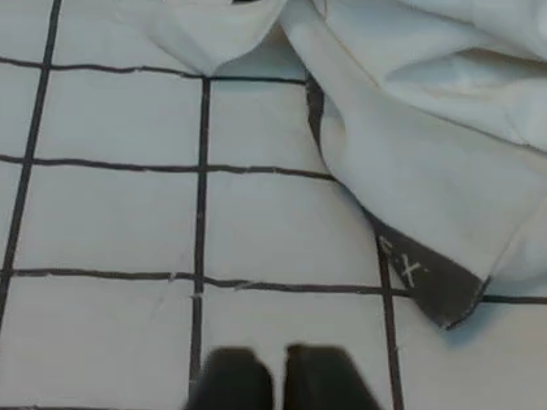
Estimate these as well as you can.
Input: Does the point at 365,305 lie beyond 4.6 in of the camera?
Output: Yes
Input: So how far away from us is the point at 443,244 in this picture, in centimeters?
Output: 29.4 cm or so.
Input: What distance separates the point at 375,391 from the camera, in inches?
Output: It's roughly 10.9 in from the lens.
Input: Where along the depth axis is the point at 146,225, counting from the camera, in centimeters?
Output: It's about 30.2 cm away.
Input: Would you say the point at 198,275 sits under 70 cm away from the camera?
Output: Yes
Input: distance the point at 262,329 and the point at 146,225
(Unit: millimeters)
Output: It's about 43 mm.
